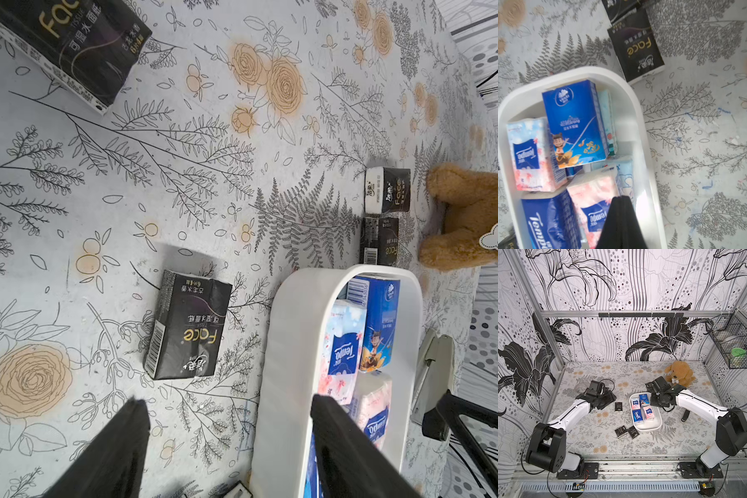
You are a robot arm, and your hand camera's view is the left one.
**Question:** Give me the difference in range between the point at column 338, row 217 and the point at column 94, row 236, the first being farther. [meters]
**Answer:** 0.152

**Question:** What is the distance between the camera and the point at column 290, row 40? [meters]
**Answer:** 0.243

**Question:** Depth estimate for the point at column 419, row 55, please. [meters]
**Answer:** 0.388

